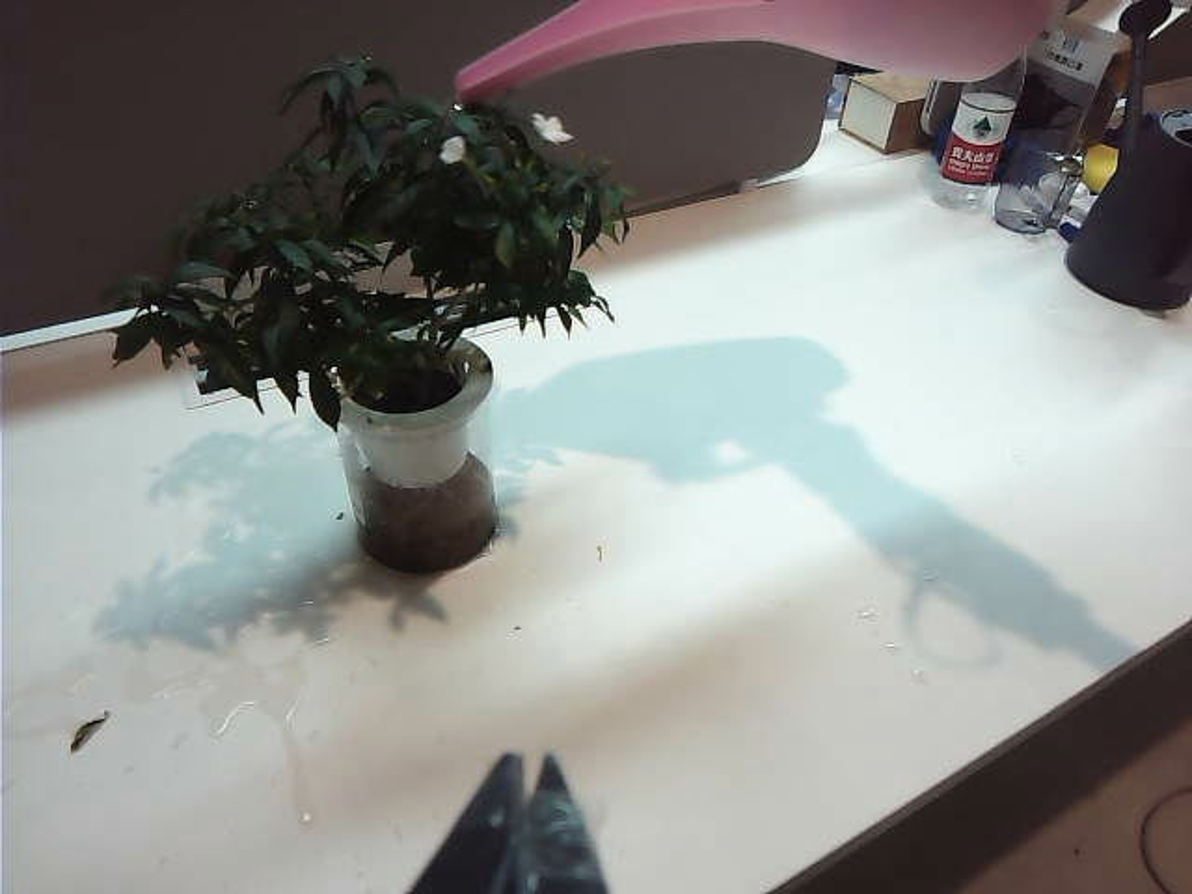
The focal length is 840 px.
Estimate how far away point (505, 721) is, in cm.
51.7
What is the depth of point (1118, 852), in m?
1.057
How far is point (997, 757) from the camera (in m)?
0.521
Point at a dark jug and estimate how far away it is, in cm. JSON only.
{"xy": [1131, 250], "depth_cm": 91.8}
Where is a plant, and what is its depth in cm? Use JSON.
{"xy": [449, 190], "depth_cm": 40.4}
